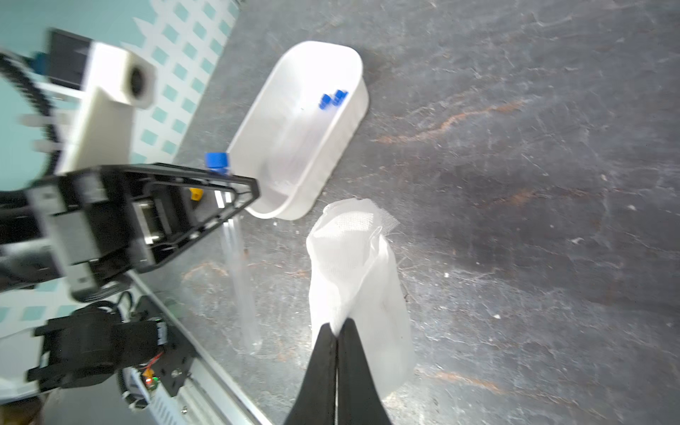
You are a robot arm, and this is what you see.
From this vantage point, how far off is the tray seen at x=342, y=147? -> 34.1 centimetres or so.
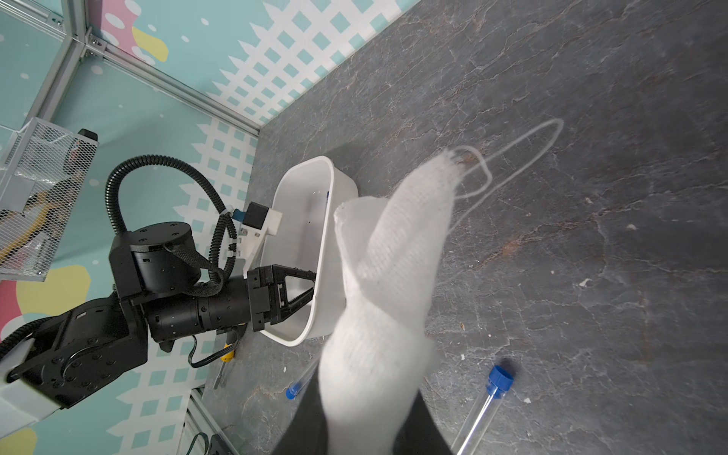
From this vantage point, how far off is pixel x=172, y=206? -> 68.8 centimetres or so.
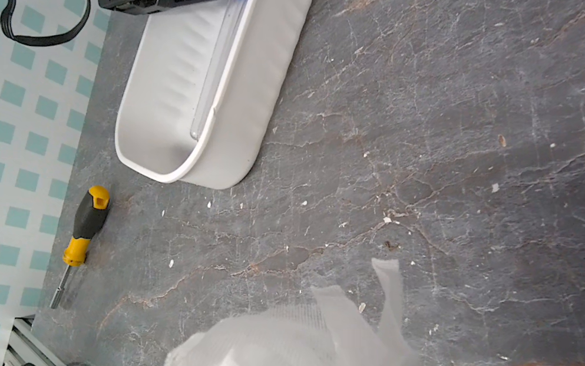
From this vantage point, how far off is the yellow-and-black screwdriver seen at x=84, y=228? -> 51.0 centimetres or so.
